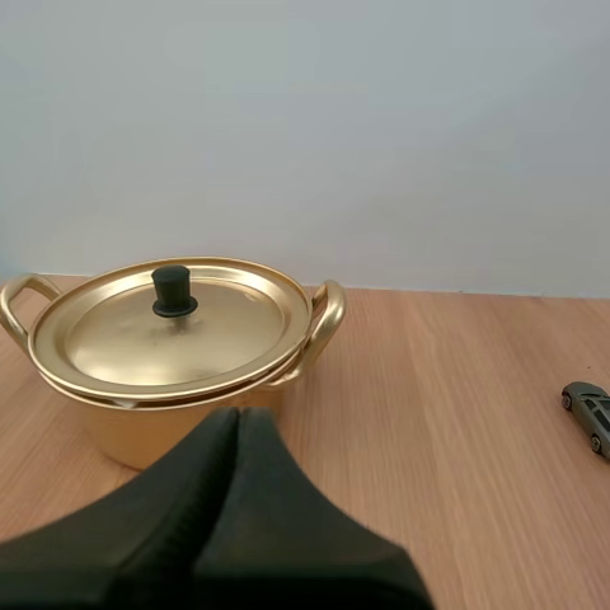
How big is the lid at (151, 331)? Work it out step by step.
True size ≈ 16.1 cm
Opposite edges: (29, 342), (310, 317)
Size in the image = sqrt((310 - 29)^2 + (342 - 317)^2) = 282 px
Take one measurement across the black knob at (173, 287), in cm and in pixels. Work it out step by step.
True size ≈ 3.0 cm
Opposite edges: (173, 265), (175, 316)
Size in the image = sqrt((175 - 173)^2 + (316 - 265)^2) = 51 px
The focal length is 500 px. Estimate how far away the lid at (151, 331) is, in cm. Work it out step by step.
Distance from the camera = focal length * true size / size in the image = 500 * 16.1 / 282 = 28.5 cm
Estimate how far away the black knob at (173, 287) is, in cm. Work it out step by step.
Distance from the camera = focal length * true size / size in the image = 500 * 3.0 / 51 = 29.4 cm
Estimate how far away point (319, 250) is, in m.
0.485
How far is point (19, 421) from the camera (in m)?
0.330
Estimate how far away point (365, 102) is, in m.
0.413
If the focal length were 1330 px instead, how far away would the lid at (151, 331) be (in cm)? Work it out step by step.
Distance from the camera = focal length * true size / size in the image = 1330 * 16.1 / 282 = 75.9 cm
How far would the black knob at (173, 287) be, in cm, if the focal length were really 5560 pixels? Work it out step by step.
Distance from the camera = focal length * true size / size in the image = 5560 * 3.0 / 51 = 327.1 cm
